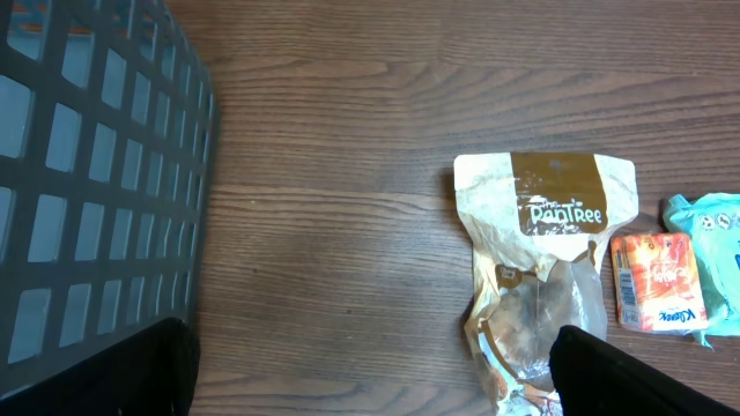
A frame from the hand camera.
| the brown Pantree pouch left or right of hand | right |
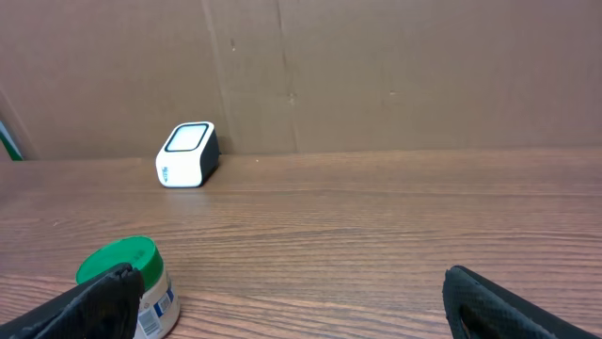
| the jar left or right of hand | left |
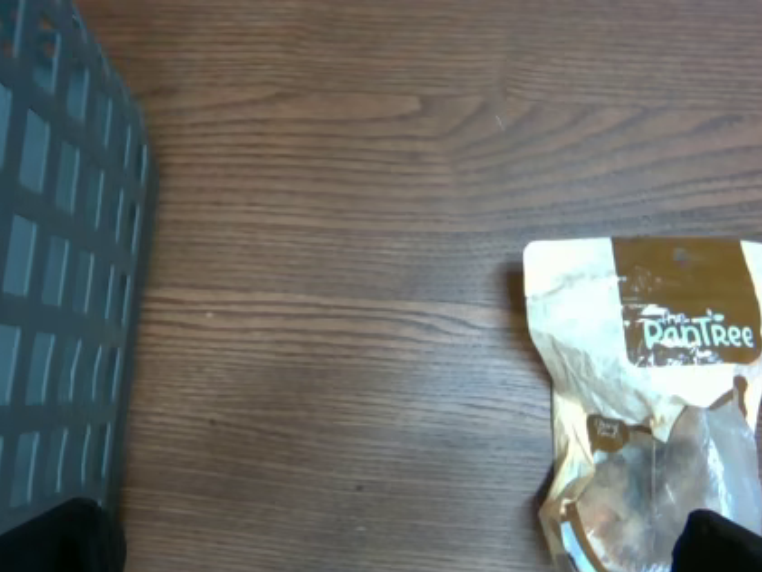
| the brown Pantree pouch left or right of hand | right |
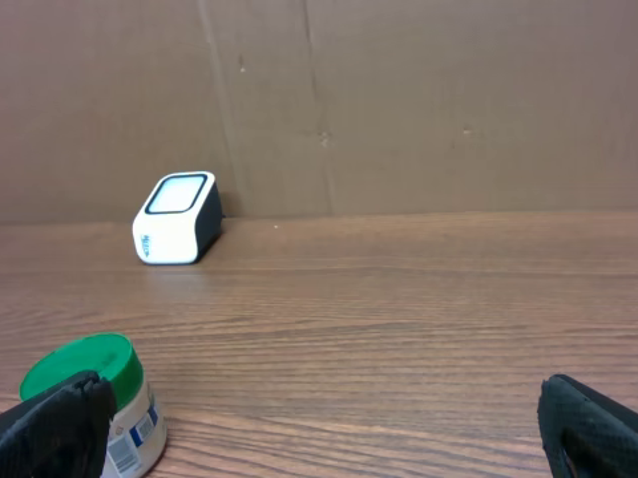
| the jar left or right of hand | left |
